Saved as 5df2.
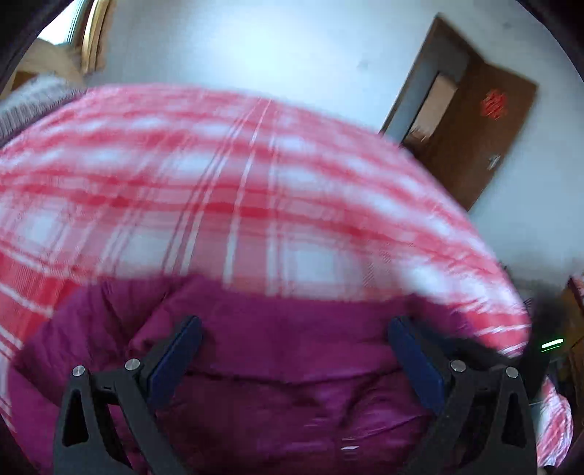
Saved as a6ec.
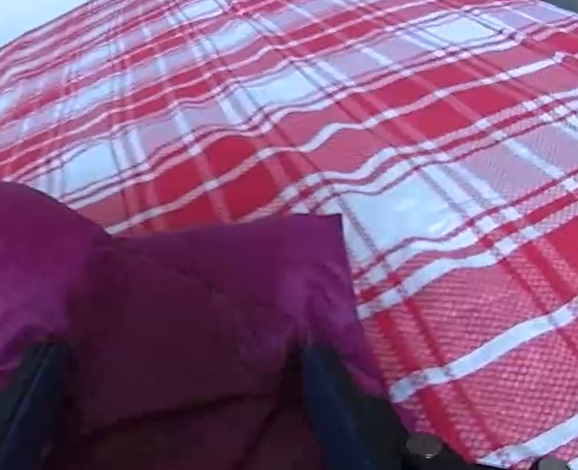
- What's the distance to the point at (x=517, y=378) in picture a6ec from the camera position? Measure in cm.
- 15.3 centimetres
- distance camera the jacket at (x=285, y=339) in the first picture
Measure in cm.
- 16.5 centimetres
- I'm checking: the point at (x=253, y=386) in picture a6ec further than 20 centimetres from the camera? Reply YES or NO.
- NO
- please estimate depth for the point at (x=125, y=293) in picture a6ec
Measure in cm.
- 11.9 centimetres
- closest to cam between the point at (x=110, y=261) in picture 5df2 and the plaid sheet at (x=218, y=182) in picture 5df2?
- the point at (x=110, y=261) in picture 5df2
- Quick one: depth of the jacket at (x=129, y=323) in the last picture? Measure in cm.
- 11.5 centimetres
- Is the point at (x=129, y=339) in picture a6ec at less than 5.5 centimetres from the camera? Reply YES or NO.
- NO
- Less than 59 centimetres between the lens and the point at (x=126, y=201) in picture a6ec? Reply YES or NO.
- YES
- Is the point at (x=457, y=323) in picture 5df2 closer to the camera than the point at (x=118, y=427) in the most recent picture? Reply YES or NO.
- NO
